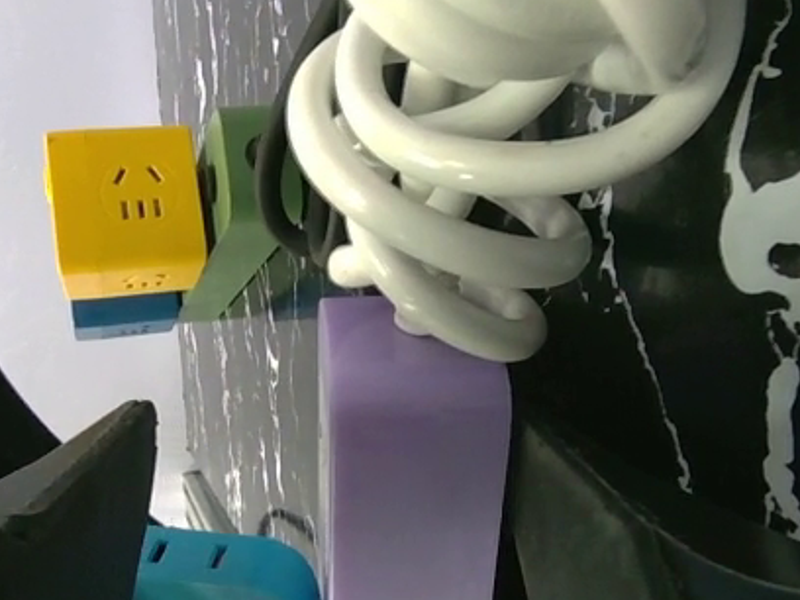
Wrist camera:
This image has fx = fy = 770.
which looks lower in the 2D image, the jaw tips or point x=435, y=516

Point x=435, y=516.

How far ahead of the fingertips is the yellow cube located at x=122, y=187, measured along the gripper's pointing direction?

6.2in.

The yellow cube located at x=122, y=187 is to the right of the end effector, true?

Nope

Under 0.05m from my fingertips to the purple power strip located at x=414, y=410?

Yep

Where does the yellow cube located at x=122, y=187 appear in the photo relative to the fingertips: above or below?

Above.

